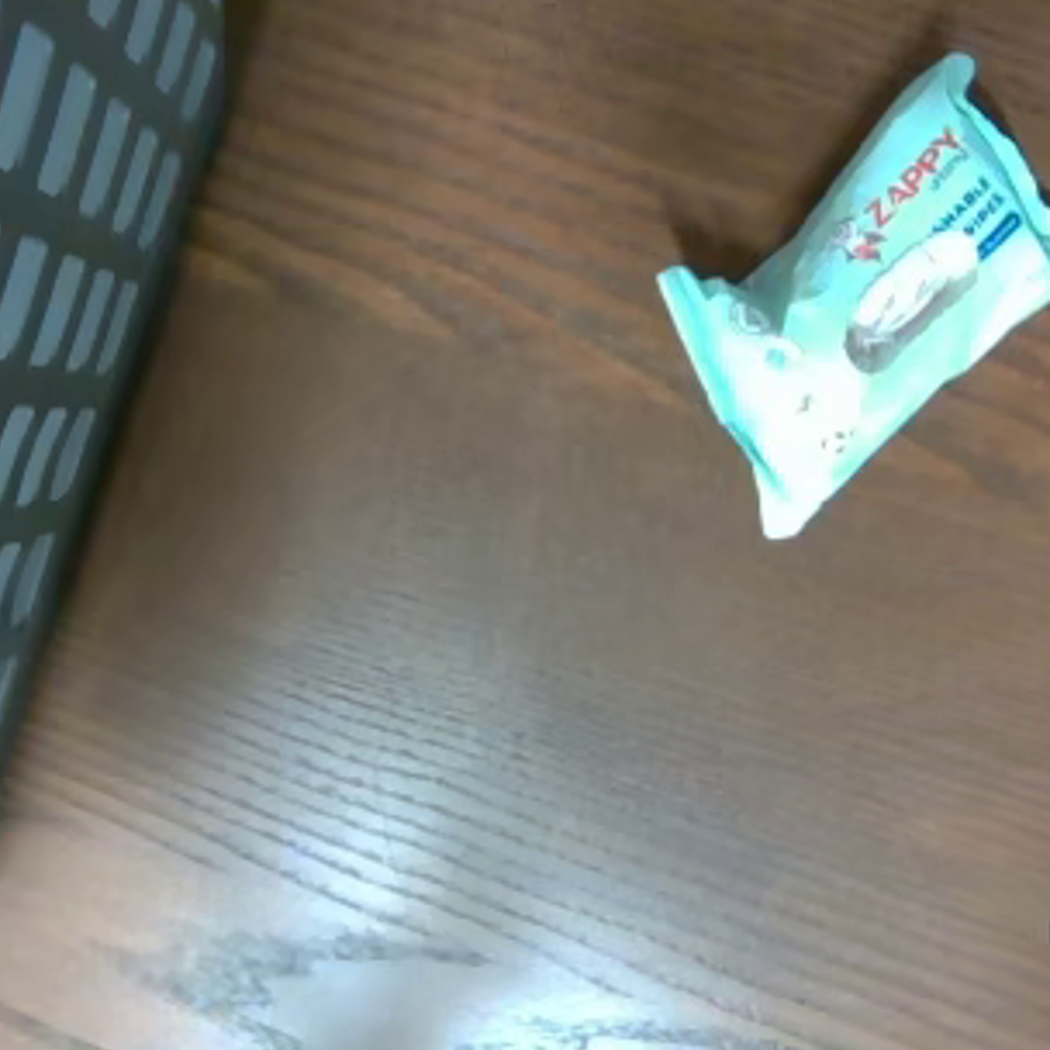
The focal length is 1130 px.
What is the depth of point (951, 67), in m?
0.31
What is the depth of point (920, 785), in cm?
34.1
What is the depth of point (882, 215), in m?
0.30
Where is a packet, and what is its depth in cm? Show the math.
Location: (934, 253)
Endpoints: (715, 413), (1032, 173)
Size in the image = √((1032 − 715)² + (413 − 173)²) = 398 px
Physical size ≈ 10.5 cm
Distance from the camera = focal length × physical size ÷ size in the image = 1130 × 10.5 ÷ 398 = 29.8 cm
